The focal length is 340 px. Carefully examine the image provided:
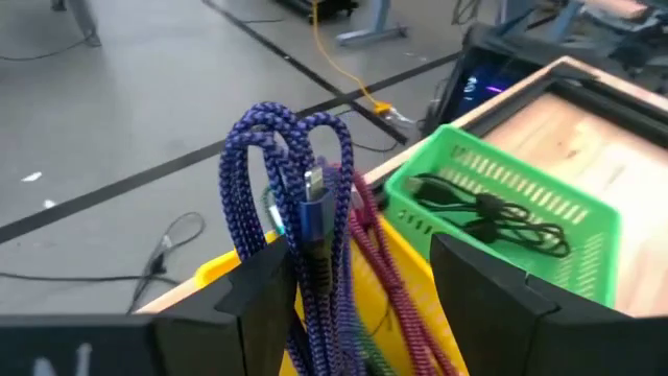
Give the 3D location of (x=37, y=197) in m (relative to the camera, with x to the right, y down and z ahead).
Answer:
(-1.081, 0.025, 1.205)

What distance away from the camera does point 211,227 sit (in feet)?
4.033

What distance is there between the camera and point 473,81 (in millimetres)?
1126

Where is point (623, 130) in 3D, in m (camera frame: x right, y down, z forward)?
(0.392, -0.083, 0.456)

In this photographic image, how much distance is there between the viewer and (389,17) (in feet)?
9.663

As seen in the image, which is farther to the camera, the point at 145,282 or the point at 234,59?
the point at 234,59

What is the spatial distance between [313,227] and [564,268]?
0.832 feet

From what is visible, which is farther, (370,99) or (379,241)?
(370,99)

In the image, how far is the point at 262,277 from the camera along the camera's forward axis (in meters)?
0.073

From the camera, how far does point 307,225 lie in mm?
89

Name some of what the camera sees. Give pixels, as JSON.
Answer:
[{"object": "blue cable", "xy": [297, 198]}]

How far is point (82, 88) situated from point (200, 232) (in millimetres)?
1140

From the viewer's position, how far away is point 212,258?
114.3 cm

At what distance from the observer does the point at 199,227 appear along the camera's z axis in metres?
1.222

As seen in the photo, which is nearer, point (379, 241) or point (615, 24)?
point (379, 241)

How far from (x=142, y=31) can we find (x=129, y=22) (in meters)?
0.168

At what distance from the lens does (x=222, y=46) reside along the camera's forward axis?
2.195 meters

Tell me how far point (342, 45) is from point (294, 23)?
0.452 m
